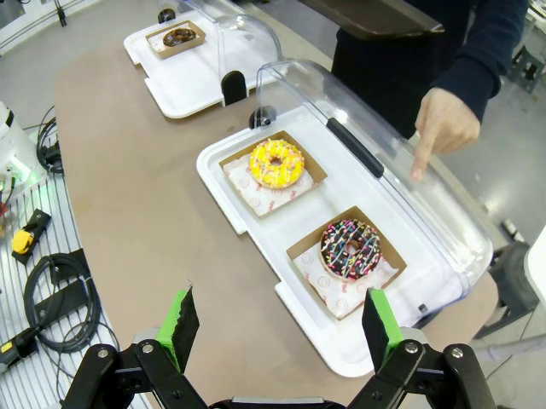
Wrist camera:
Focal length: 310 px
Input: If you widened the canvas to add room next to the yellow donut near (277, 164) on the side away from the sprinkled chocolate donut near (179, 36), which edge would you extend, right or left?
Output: Right.
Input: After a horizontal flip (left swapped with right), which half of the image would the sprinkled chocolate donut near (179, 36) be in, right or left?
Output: Right.
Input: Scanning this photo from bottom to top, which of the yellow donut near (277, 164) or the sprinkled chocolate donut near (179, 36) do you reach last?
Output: The sprinkled chocolate donut.
